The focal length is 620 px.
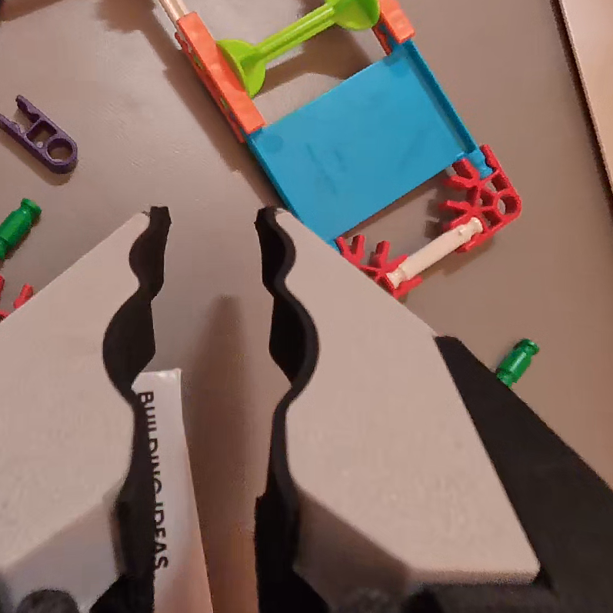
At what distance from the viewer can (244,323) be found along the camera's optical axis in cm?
17.4

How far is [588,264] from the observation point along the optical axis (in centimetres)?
21.3

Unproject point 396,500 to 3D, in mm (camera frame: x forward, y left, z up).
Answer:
(74, -9, -21)

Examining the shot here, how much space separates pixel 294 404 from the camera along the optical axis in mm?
83

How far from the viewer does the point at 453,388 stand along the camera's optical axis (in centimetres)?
9.0

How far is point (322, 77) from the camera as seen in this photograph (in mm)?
193

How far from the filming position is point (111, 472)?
0.071 metres

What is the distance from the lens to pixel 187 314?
169mm

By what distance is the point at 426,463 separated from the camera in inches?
3.09

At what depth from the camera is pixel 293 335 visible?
4.11 inches
